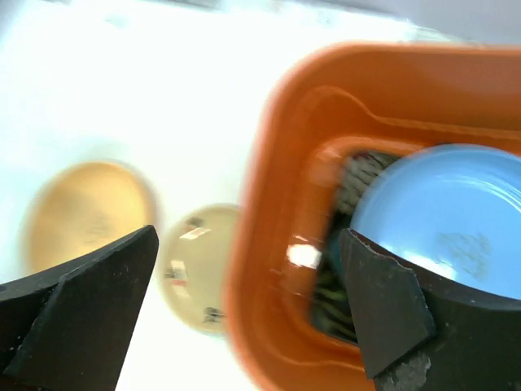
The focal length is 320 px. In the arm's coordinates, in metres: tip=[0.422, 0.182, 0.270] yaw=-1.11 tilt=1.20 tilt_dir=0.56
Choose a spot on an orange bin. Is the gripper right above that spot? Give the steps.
Orange bin: at (393, 99)
Spot straight below the gripper: (303, 273)
Gap right in the picture: about 0.101 m
Gap up in the picture: about 0.155 m
Picture right, in the arm's axes = (cos(yaw), sin(yaw)) = (cos(-1.11), sin(-1.11)) = (0.445, -0.896)
Picture up, in the arm's axes = (-sin(yaw), cos(yaw)) = (0.896, 0.445)
Move = gap right * picture right + gap up * picture up = 0.101 * (0.445, -0.896) + 0.155 * (0.896, 0.445) = (0.184, -0.022) m
Target = tip + move = (0.422, 0.182) + (0.184, -0.022) = (0.606, 0.160) m
Length of the move = sqrt(0.184^2 + (-0.022)^2) = 0.185 m
Lined up (within 0.02 m)? 0.185 >= 0.02, so no
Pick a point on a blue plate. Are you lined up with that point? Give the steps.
Blue plate: at (442, 208)
Spot straight below the gripper: (303, 273)
Gap right in the picture: about 0.137 m
Gap up in the picture: about 0.054 m
Picture right, in the arm's axes = (cos(yaw), sin(yaw)) = (cos(-1.11), sin(-1.11)) = (0.445, -0.896)
Picture up, in the arm's axes = (-sin(yaw), cos(yaw)) = (0.896, 0.445)
Move = gap right * picture right + gap up * picture up = 0.137 * (0.445, -0.896) + 0.054 * (0.896, 0.445) = (0.109, -0.099) m
Target = tip + move = (0.422, 0.182) + (0.109, -0.099) = (0.531, 0.083) m
Length of the move = sqrt(0.109^2 + (-0.099)^2) = 0.147 m
Lined up (within 0.02 m)? 0.147 >= 0.02, so no
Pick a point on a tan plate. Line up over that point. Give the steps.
Tan plate: at (194, 261)
Spot straight below the gripper: (303, 273)
Gap right in the picture: about -0.146 m
Gap up in the picture: about 0.019 m
Picture right, in the arm's axes = (cos(yaw), sin(yaw)) = (cos(-1.11), sin(-1.11)) = (0.445, -0.896)
Picture up, in the arm's axes = (-sin(yaw), cos(yaw)) = (0.896, 0.445)
Move = gap right * picture right + gap up * picture up = -0.146 * (0.445, -0.896) + 0.019 * (0.896, 0.445) = (-0.048, 0.139) m
Target = tip + move = (0.422, 0.182) + (-0.048, 0.139) = (0.374, 0.321) m
Length of the move = sqrt((-0.048)^2 + 0.139^2) = 0.147 m
Lined up to begin with (within 0.02 m)? 0.147 >= 0.02, so no
